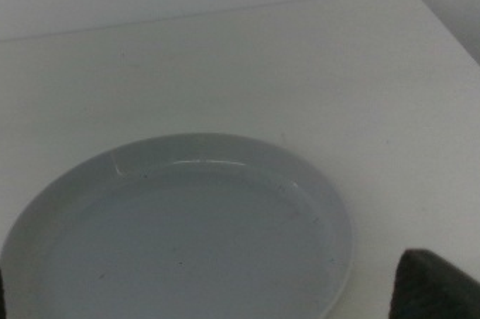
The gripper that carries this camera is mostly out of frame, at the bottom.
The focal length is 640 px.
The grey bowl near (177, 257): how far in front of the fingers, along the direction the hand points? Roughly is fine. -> Approx. 20 centimetres.
